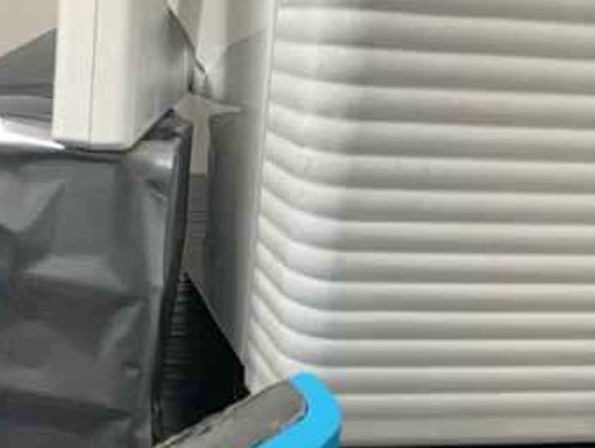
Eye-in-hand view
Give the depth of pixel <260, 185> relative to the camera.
211 millimeters.

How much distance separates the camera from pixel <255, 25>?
222 millimeters.

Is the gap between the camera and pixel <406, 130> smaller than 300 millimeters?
Yes.

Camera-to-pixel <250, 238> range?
224 millimeters.

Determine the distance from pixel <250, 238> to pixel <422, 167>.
60 millimeters.

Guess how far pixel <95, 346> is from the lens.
206 millimeters.

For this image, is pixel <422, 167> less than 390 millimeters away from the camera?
Yes.

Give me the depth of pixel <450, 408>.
200 millimeters.

